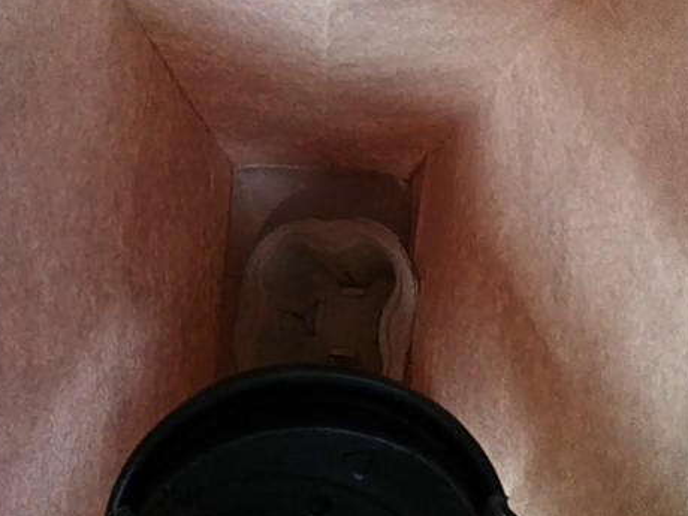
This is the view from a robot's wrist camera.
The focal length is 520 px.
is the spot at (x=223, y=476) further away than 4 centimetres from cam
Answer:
yes
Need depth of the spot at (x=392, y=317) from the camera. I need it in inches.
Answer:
9.2 inches
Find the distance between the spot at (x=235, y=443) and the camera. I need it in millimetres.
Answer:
78 millimetres
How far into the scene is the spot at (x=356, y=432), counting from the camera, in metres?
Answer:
0.081 metres
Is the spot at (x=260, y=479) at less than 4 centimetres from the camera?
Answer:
no
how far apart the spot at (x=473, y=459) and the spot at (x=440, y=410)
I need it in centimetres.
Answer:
1.1 centimetres
